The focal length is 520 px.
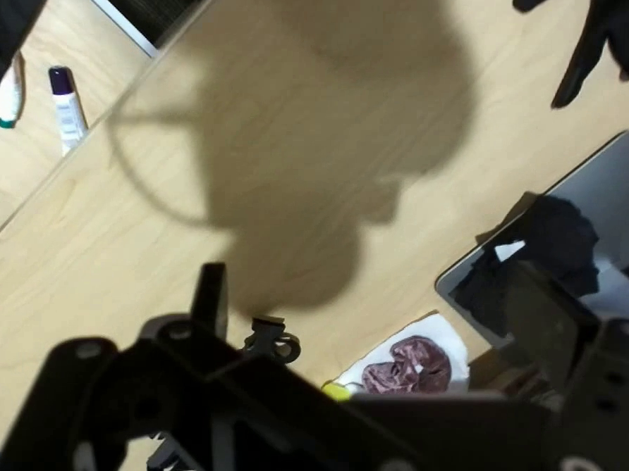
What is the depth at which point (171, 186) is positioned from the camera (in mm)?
431

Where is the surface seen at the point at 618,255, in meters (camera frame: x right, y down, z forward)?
(0.322, 0.021, 0.579)

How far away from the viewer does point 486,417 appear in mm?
95

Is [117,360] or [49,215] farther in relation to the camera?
[49,215]

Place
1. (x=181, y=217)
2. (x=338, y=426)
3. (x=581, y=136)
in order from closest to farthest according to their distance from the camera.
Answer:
(x=338, y=426), (x=181, y=217), (x=581, y=136)

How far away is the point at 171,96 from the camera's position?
39.2 centimetres

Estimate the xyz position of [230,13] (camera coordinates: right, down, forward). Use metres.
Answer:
(-0.061, -0.162, 0.372)

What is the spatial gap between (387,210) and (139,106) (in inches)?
9.65

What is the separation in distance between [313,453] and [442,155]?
17.27 inches

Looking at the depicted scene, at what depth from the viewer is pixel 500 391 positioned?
26.01 inches

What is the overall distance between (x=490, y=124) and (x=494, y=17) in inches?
3.68

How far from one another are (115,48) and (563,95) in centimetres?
39.0

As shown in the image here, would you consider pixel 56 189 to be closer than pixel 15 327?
Yes

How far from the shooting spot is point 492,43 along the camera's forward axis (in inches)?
17.26

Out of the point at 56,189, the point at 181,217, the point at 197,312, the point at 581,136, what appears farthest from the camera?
the point at 581,136

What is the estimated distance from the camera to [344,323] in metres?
0.567

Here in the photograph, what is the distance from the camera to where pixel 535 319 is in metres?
0.149

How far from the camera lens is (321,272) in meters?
0.522

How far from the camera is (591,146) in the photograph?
0.520m

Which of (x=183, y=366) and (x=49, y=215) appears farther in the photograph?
(x=49, y=215)

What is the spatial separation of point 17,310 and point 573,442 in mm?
490

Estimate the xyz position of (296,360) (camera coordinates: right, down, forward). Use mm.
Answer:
(-21, 140, 579)

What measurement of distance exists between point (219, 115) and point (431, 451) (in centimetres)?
36.3
